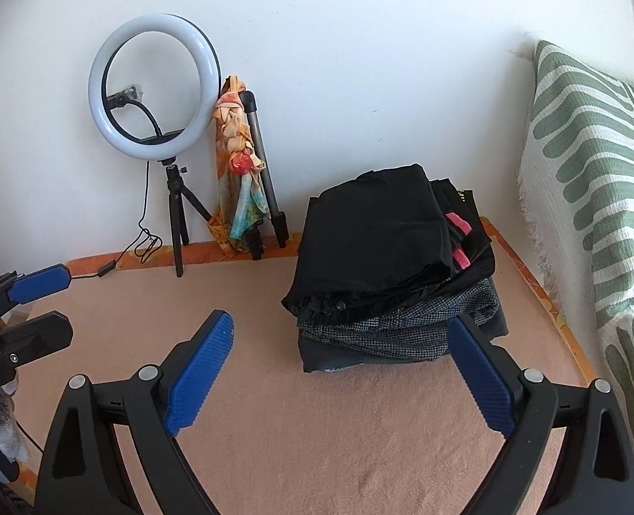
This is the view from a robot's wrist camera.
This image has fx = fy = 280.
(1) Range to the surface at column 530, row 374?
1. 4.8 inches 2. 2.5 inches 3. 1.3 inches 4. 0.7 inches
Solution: 2.
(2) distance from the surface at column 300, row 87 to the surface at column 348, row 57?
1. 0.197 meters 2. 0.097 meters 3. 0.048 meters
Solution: 2.
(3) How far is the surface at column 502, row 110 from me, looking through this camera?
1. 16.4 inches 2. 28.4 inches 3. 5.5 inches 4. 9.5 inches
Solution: 1.
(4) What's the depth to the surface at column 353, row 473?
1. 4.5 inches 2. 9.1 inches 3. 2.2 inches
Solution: 2.
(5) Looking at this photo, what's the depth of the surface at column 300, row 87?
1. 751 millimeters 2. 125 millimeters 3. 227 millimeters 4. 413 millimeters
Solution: 4.
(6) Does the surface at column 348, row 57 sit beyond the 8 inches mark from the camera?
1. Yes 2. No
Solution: 1.
